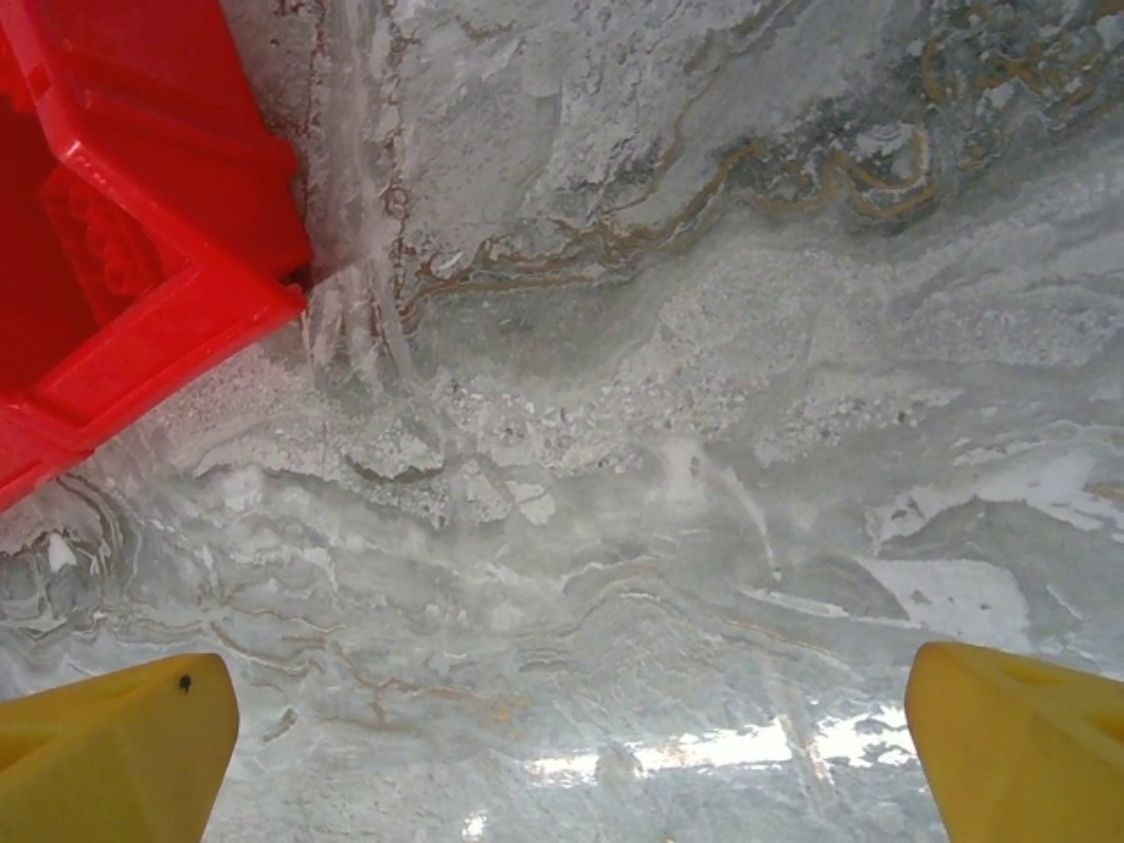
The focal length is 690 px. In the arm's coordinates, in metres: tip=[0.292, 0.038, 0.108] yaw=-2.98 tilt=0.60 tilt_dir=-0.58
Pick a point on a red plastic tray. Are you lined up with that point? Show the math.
Red plastic tray: pixel (194, 232)
Where the gripper would land if lowered vertically: (734, 539)
Gap right in the picture ≈ -0.125 m
Gap up in the picture ≈ 0.083 m
Picture right, in the arm's axes = (cos(yaw), sin(yaw)) = (cos(-2.98), sin(-2.98)) = (-0.987, -0.161)
Picture up, in the arm's axes = (-sin(yaw), cos(yaw)) = (0.161, -0.987)
Move = gap right * picture right + gap up * picture up = -0.125 * (-0.987, -0.161) + 0.083 * (0.161, -0.987) = (0.137, -0.062) m
Goal = tip + move = (0.292, 0.038) + (0.137, -0.062) = (0.429, -0.024) m
Distance to move = sqrt(0.137^2 + (-0.062)^2) = 0.150 m
Lined up (within 0.02 m)? 0.150 >= 0.02, so no
